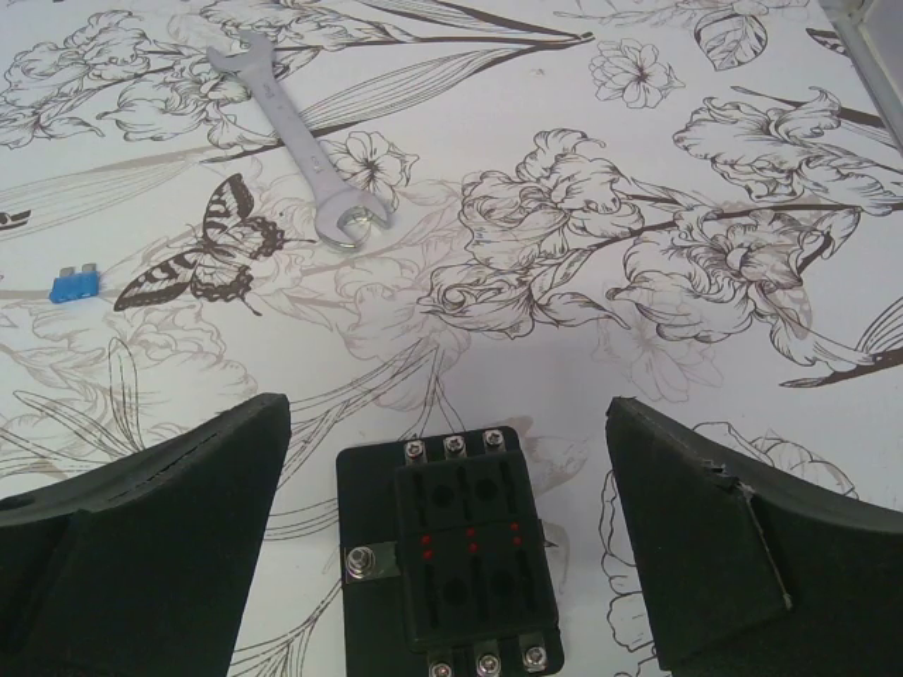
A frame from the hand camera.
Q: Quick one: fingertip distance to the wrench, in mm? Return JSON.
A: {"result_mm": 157}
